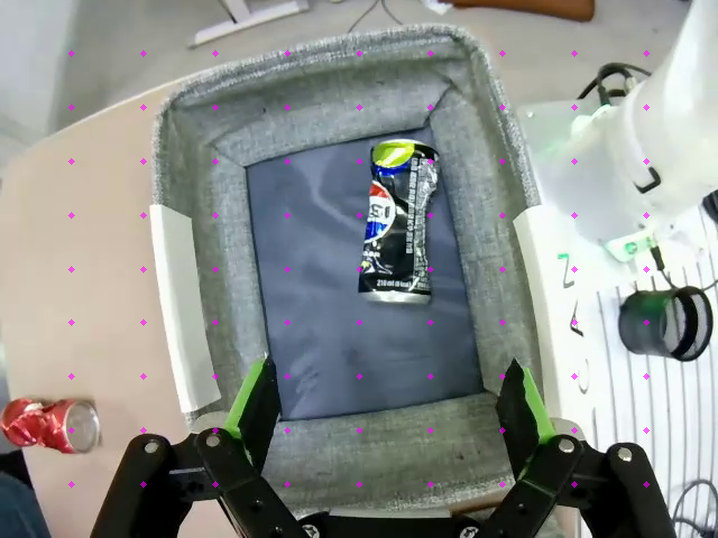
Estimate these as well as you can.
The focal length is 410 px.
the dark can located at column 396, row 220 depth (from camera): 27.2cm
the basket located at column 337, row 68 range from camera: 25.1cm
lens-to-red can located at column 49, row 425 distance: 28.8cm
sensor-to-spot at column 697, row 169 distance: 23.1cm
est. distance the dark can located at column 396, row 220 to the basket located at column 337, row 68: 11.2cm
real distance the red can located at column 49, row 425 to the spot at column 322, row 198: 33.6cm
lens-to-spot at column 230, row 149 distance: 31.4cm
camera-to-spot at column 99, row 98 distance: 138.5cm
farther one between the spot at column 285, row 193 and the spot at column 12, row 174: The spot at column 12, row 174
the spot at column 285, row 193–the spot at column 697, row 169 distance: 33.7cm
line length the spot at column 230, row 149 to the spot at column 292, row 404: 21.1cm
